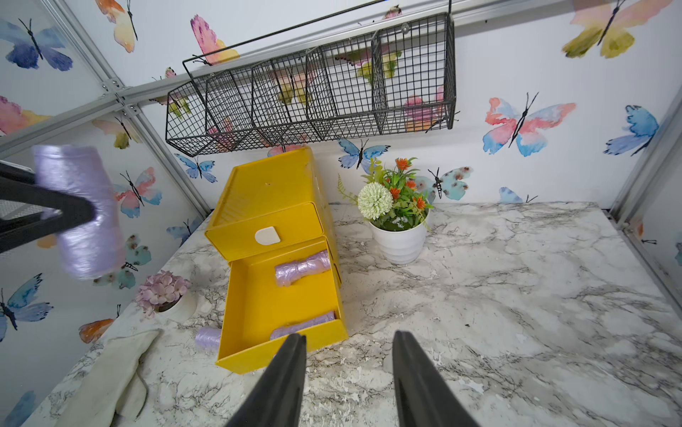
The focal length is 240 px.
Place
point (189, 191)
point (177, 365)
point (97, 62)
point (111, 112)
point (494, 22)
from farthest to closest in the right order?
point (189, 191) → point (111, 112) → point (97, 62) → point (177, 365) → point (494, 22)

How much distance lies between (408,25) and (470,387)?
54.0cm

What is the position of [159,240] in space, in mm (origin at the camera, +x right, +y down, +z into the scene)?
(-579, 84, 751)

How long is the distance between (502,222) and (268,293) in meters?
0.53

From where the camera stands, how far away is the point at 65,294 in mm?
569

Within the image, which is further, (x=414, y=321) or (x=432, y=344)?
(x=414, y=321)

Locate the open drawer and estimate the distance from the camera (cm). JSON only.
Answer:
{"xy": [258, 296], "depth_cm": 45.1}

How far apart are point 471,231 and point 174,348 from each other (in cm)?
70.0

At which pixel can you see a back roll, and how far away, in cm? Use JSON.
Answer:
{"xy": [302, 268], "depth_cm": 43.8}

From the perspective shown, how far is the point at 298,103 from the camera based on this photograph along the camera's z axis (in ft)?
1.80

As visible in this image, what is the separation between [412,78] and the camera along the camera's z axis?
1.516 ft

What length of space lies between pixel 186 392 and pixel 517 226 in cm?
74.5

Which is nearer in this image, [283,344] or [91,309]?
[283,344]

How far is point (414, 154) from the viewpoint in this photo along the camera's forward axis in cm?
57.7

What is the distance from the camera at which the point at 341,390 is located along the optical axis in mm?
387

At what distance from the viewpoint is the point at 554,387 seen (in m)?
0.33

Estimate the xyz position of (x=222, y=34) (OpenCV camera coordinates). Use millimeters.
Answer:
(-251, -343, 495)

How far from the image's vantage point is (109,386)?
18.14 inches

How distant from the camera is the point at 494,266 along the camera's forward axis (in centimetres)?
48.2
